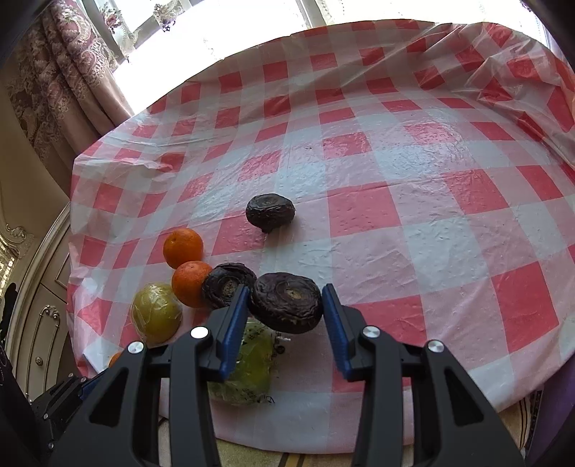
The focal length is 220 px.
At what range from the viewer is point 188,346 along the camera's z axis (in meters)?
0.068

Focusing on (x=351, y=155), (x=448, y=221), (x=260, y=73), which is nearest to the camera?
(x=448, y=221)

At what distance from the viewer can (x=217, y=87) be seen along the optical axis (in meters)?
0.437

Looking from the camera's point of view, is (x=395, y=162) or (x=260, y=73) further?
(x=260, y=73)

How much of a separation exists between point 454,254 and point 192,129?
20.64 inches

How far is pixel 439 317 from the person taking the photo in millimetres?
102

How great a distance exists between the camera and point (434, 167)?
174 millimetres

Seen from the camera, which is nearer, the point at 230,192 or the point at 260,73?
the point at 230,192

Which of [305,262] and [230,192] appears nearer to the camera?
[305,262]

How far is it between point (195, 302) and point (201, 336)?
88 millimetres

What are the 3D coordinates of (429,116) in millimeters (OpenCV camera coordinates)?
(206, -173, 236)

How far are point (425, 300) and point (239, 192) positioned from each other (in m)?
0.223

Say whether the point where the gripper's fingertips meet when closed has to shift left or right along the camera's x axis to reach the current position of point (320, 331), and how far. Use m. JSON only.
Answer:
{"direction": "right", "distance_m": 0.020}

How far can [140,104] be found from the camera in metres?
0.528

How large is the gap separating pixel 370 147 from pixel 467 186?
0.119 metres

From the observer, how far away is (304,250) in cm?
17.0

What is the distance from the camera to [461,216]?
0.134 meters

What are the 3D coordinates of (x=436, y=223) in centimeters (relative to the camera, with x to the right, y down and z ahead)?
(11.3, -0.9, 14.0)

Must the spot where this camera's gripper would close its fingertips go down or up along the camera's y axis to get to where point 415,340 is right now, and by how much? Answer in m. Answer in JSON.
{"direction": "down", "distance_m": 0.023}

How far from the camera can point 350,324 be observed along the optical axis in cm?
8.4

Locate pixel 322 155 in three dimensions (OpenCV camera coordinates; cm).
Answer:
(4.2, -9.6, 24.7)

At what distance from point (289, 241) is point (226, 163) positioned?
0.213 metres

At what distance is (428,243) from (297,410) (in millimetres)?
138

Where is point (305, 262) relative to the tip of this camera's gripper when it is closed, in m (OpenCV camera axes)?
(0.013, -0.018, 0.034)

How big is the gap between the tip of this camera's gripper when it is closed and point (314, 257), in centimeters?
4.4

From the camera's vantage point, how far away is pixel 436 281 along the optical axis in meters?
0.116

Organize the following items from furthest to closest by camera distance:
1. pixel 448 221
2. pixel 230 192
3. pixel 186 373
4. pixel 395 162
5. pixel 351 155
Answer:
pixel 230 192 → pixel 351 155 → pixel 395 162 → pixel 448 221 → pixel 186 373
